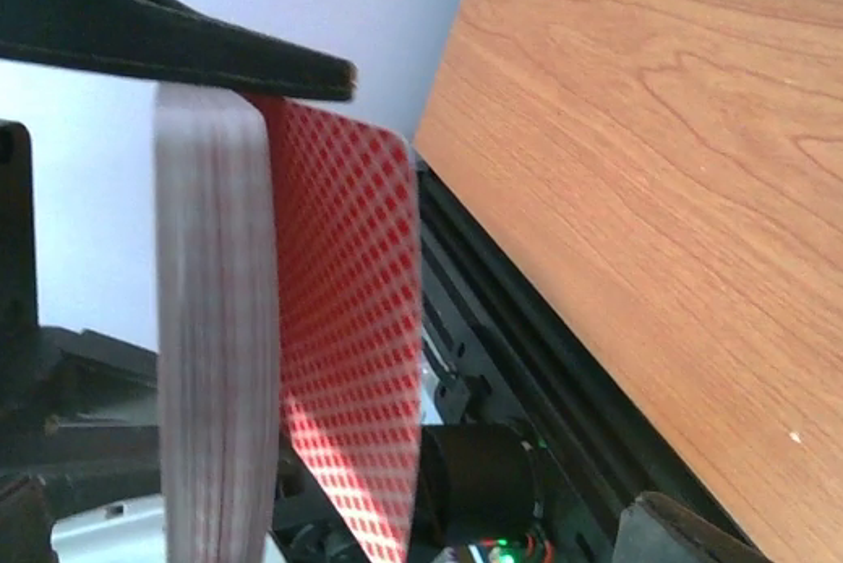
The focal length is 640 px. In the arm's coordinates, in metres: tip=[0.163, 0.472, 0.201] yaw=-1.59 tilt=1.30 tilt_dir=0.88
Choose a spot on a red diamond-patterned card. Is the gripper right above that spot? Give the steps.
Red diamond-patterned card: at (342, 171)
Where the gripper would land: (344, 520)
Gap right in the image ≈ 0.027 m
Gap up in the image ≈ 0.044 m
Image right, in the arm's axes = (cos(yaw), sin(yaw)) = (cos(-1.59), sin(-1.59)) = (-0.019, -1.000)
Image up, in the arm's axes = (-sin(yaw), cos(yaw)) = (1.000, -0.019)
Move = gap right × image right + gap up × image up = 0.027 × (-0.019, -1.000) + 0.044 × (1.000, -0.019) = (0.043, -0.028) m
Target = tip + move = (0.163, 0.472) + (0.043, -0.028) = (0.206, 0.444) m
Distance to move = √(0.043² + (-0.028)²) = 0.051 m
Lined up (within 0.02 m)? 0.051 ≥ 0.02, so no
